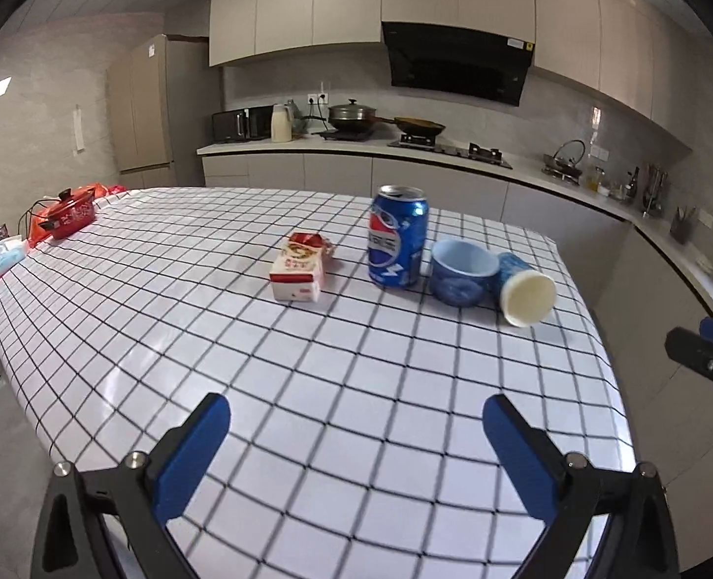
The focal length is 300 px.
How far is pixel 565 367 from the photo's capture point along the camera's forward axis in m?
0.255

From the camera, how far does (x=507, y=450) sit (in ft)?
0.266

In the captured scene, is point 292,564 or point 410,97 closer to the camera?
point 292,564

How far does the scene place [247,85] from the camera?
198.5 cm

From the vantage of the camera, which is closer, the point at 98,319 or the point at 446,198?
the point at 98,319

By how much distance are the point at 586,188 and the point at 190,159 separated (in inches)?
113.16

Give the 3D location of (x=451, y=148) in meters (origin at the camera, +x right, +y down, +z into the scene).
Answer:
(0.592, -0.891, 1.681)

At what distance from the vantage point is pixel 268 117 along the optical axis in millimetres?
1789

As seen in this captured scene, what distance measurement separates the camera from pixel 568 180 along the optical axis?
149.2cm

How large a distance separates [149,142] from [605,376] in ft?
8.563

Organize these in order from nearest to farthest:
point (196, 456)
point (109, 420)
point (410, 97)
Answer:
1. point (196, 456)
2. point (109, 420)
3. point (410, 97)

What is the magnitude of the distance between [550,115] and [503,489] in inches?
89.07

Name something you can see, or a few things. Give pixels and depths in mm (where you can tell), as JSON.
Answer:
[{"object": "tipped paper cup", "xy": [525, 291], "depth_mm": 287}, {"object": "checked table", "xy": [363, 417], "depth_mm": 216}, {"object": "small carton", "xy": [300, 272], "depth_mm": 314}, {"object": "blue bowl", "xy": [462, 273]}, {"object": "blue can", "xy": [398, 237], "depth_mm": 311}]

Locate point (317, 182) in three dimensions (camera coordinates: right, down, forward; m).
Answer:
(-0.236, -0.666, 1.771)

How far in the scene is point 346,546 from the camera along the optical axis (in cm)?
13.4

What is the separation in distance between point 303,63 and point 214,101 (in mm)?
811

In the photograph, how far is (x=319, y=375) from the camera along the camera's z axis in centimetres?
24.8

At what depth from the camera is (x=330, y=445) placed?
0.195m
